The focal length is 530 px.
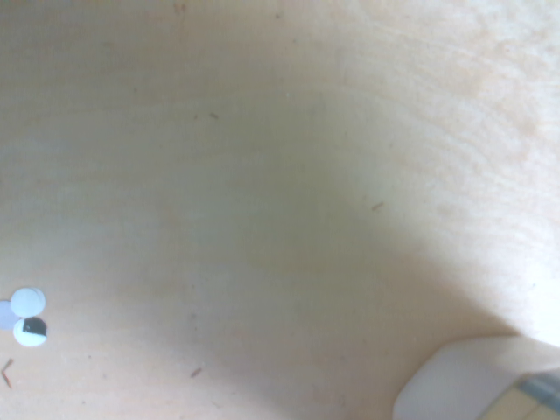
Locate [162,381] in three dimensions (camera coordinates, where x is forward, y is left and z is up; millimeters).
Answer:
(156, 35, -51)

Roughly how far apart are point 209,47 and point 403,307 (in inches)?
3.75

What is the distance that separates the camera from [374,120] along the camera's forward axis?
154 mm

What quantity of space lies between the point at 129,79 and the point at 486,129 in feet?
0.340

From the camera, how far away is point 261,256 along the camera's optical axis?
0.155 meters

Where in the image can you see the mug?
(468, 385)

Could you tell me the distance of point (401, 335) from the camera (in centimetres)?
16.2

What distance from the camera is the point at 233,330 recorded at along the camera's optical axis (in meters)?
0.158

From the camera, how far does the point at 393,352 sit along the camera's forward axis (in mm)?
162

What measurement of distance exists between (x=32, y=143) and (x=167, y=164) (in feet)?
0.121

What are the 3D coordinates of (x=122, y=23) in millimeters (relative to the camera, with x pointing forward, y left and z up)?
(147, 43, 50)

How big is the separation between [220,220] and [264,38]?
0.053 meters

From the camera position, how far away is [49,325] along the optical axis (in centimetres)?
15.2

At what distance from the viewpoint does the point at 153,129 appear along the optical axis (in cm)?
14.9

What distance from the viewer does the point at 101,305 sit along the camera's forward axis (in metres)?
0.151
